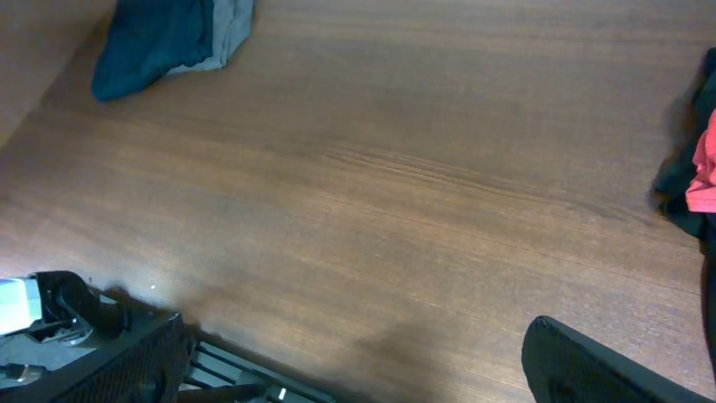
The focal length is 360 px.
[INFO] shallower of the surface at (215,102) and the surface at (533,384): The surface at (533,384)
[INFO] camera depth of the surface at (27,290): 0.409 m
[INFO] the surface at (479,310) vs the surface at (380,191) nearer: The surface at (479,310)
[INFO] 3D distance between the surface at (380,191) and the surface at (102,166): 0.573 m
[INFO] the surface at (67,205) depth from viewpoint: 0.700 m
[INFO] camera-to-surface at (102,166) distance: 0.724 m
